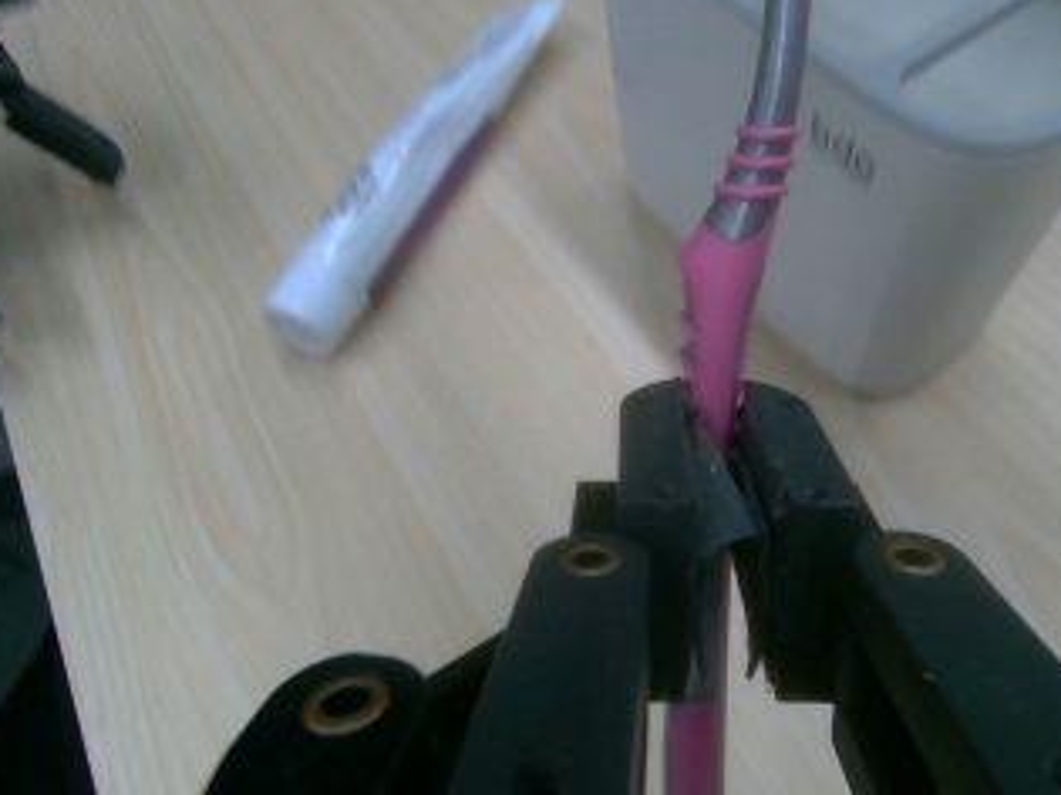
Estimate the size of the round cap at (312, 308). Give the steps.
True span ≈ 2.9 cm
Opposite edges: (288, 342), (336, 277)
Span in pixels = sqrt((336 - 288)^2 + (342 - 277)^2) = 81 px
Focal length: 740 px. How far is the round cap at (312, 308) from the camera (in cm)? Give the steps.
Depth = focal length * true span / span in pixels = 740 * 2.9 / 81 = 26.5 cm
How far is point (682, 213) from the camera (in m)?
0.267
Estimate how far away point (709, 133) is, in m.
0.217
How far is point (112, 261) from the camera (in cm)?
29.3
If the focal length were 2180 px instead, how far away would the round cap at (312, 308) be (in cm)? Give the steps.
Depth = focal length * true span / span in pixels = 2180 * 2.9 / 81 = 78.0 cm
